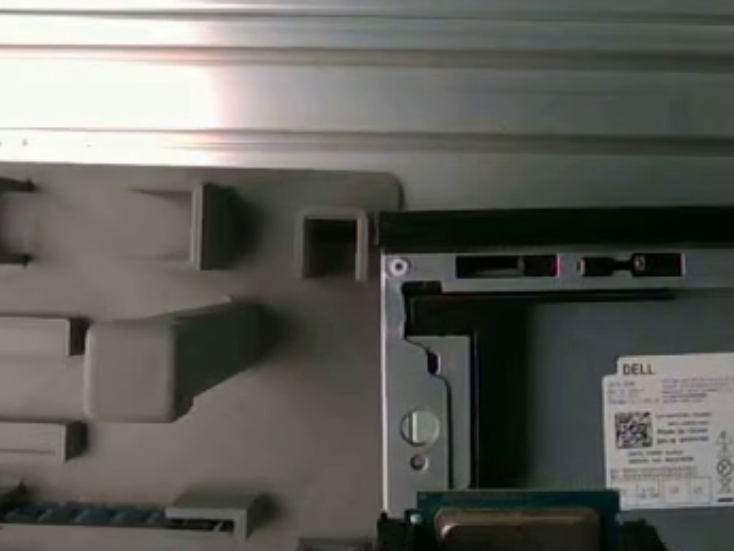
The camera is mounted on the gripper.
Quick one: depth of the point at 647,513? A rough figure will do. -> About 9 inches
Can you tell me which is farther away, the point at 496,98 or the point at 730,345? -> The point at 496,98
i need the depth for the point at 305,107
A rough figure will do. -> About 16 inches
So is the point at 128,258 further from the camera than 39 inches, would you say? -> No
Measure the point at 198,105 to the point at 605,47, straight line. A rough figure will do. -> About 8 inches
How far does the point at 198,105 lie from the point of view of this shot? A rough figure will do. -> About 16 inches
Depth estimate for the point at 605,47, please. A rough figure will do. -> About 15 inches
